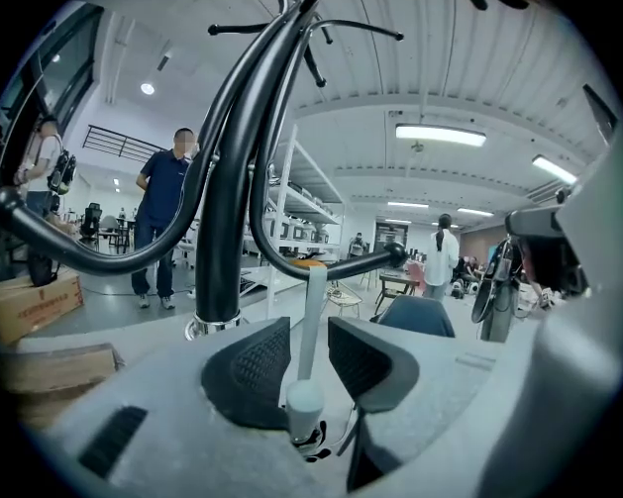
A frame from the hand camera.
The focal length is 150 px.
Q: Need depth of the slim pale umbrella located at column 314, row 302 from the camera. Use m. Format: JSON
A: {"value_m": 0.10}
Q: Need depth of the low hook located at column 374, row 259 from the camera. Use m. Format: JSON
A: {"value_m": 0.11}
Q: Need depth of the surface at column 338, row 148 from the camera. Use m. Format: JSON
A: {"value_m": 2.55}
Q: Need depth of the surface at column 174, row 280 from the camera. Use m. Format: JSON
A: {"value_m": 1.80}
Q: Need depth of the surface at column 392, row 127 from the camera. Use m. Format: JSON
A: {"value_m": 1.70}
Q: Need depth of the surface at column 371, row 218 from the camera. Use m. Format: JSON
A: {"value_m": 4.36}
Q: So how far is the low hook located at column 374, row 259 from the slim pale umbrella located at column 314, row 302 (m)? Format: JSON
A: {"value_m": 0.05}
